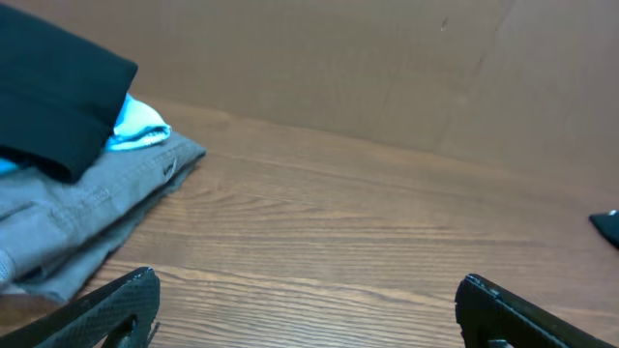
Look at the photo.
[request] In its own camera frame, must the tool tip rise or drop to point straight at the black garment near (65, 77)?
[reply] Up
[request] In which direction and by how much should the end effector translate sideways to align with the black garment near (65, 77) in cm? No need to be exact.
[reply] Left 22 centimetres
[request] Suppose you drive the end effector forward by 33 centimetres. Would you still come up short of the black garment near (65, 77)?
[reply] No
